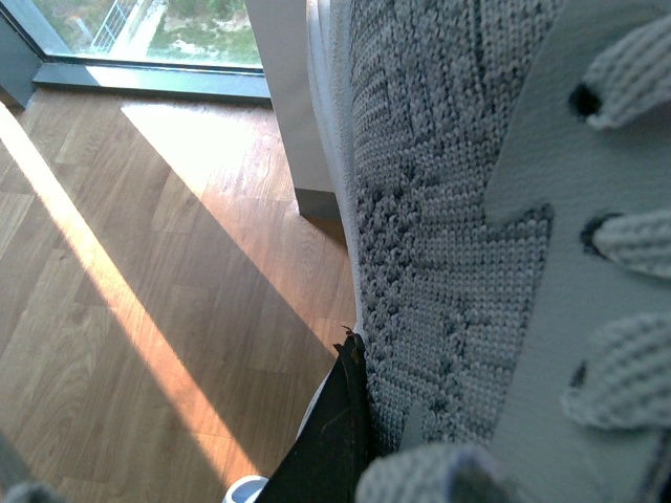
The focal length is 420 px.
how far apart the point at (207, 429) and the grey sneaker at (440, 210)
697 millimetres.
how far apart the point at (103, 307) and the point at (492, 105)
839 millimetres.
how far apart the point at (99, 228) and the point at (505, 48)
919 millimetres.
